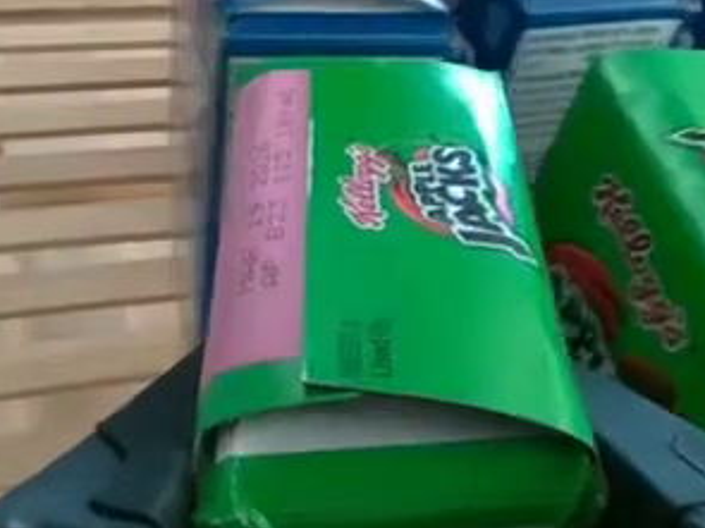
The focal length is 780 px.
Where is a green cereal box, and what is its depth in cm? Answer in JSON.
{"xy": [400, 495], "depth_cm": 6.8}
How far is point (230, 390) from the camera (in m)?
0.072
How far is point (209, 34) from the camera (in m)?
0.127
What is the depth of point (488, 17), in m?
0.139
